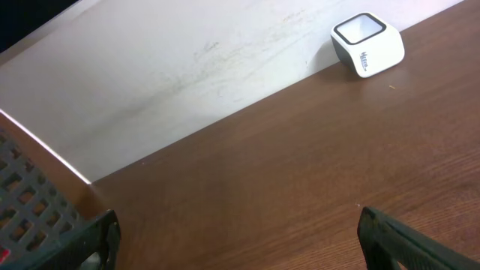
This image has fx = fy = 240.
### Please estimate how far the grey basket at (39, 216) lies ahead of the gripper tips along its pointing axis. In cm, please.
about 18.2 cm

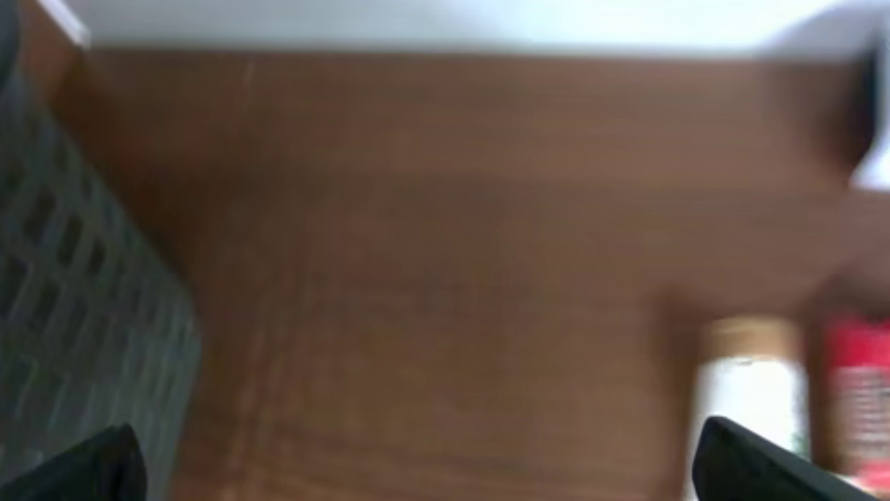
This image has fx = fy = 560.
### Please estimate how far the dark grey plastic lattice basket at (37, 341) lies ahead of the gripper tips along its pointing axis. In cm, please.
about 13.7 cm

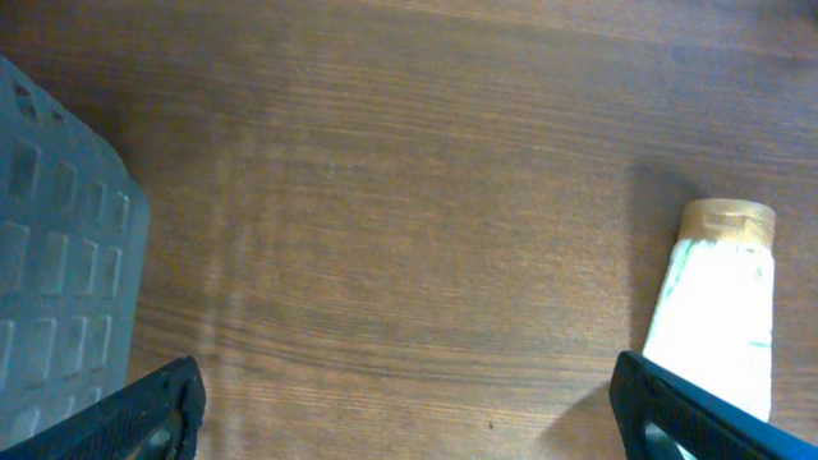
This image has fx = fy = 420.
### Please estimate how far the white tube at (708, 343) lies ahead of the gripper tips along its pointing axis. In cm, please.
about 12.5 cm

